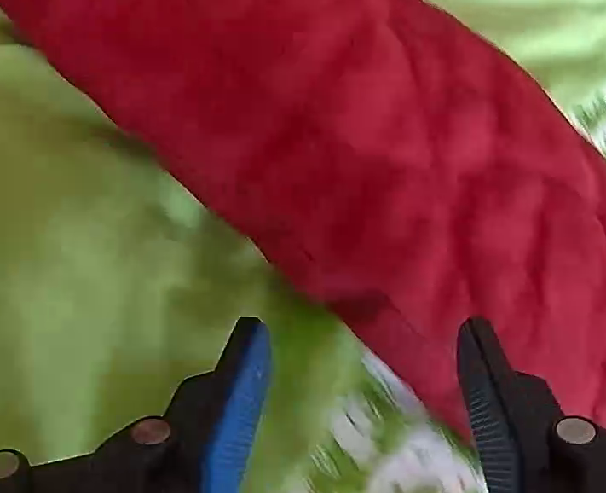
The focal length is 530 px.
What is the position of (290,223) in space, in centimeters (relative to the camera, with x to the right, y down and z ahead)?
(-0.3, -0.6, 13.7)

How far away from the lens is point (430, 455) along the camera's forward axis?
6.92 inches

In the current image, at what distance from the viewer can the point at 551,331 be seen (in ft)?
0.55

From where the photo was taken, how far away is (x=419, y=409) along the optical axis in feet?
0.58

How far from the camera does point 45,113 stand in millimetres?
123

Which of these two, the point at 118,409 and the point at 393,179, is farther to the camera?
the point at 393,179

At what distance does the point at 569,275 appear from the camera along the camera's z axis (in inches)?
6.94

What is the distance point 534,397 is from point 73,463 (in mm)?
82

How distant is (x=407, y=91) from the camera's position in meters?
0.16

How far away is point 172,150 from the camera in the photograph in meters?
0.13

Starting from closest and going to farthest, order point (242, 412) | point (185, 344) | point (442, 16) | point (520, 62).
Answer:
point (242, 412)
point (185, 344)
point (442, 16)
point (520, 62)

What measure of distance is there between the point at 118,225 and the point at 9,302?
0.04 m

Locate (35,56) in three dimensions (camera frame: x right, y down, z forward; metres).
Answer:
(-0.074, -0.049, 0.123)

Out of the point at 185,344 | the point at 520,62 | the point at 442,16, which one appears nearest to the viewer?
the point at 185,344

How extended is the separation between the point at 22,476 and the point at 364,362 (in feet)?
0.39

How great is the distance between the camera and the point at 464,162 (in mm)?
167

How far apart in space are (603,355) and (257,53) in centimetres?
16.4

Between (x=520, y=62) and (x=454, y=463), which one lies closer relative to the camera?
(x=454, y=463)

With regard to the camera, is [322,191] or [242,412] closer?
[242,412]

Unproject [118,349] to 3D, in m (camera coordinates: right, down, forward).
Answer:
(-0.045, 0.026, 0.123)

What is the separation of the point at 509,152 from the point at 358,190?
0.07 metres

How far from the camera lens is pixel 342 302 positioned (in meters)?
0.14

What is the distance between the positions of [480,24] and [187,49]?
0.699 feet
